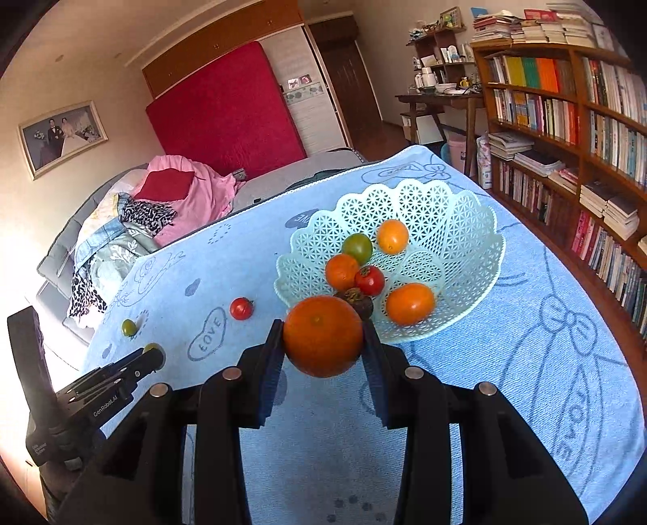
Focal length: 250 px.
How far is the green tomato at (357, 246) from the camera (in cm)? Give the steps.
Real span ≈ 3.3 cm
Edge pixels: (347, 238), (370, 256)
Span in the image = √((370 - 347)² + (256 - 238)²) = 29 px
Depth = focal length × real span / span in the image = 250 × 3.3 / 29 = 28.4 cm
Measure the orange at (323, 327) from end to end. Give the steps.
Real span ≈ 3.8 cm
Edge pixels: (323, 295), (323, 377)
Span in the image = 377 - 295 = 82 px
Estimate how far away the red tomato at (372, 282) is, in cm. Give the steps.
Real span ≈ 2.9 cm
Edge pixels: (359, 269), (381, 291)
Span in the image = √((381 - 359)² + (291 - 269)²) = 31 px
Depth = focal length × real span / span in the image = 250 × 2.9 / 31 = 23.4 cm
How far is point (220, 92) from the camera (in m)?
2.321
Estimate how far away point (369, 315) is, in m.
0.212
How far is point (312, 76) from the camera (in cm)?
257.9
